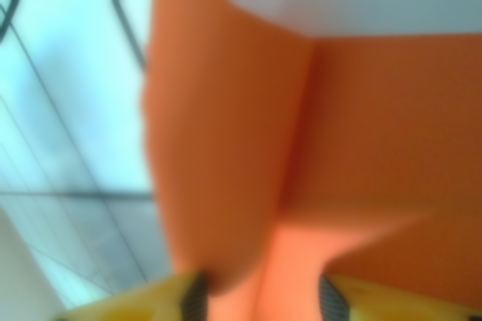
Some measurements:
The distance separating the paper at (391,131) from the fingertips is two inches.
